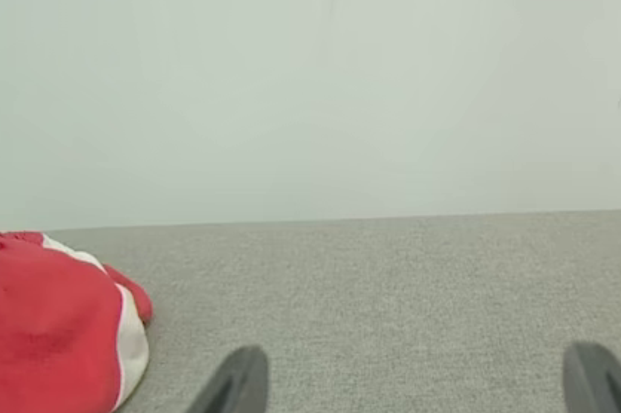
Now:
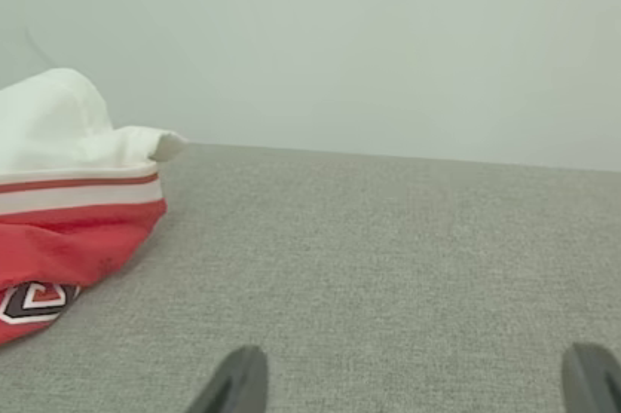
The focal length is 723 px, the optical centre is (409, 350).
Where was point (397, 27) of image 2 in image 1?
[324, 80]
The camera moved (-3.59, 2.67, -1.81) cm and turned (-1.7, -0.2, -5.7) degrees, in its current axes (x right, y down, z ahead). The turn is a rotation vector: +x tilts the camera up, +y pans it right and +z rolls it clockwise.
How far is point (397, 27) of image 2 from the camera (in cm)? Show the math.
Same point in image 1: (324, 80)
Lens distortion: small
Without the rotation = (324, 80) rotated by (1.7, 0.2, 5.7) degrees = (354, 48)
Shift in x = 354 - 397 = -43 px
Pixels from centre = 354 - 409 = -55 px
Depth = (focal length * move right - pixels from centre * move ahead) / shift = (723 * (-3.59) - (-55) * (-1.81)) / (-43) = (-2595.57 - 99.55) / (-43) = -2695.12 / (-43) = 62.7 cm
